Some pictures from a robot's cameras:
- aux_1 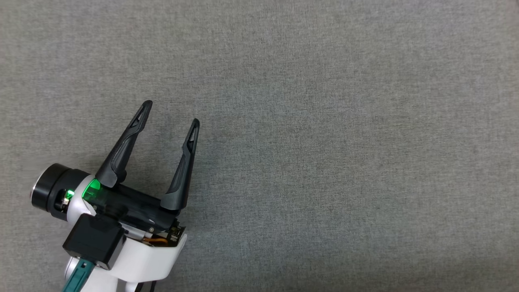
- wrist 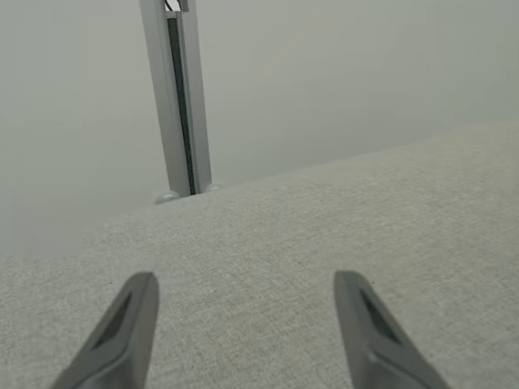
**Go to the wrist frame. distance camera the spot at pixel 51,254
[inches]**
approximately 10.2 inches

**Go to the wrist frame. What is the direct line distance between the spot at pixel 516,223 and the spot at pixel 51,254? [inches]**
approximately 10.4 inches

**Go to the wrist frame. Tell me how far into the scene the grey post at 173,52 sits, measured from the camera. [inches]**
approximately 24.0 inches

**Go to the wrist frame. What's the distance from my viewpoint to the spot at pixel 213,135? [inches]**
approximately 25.8 inches

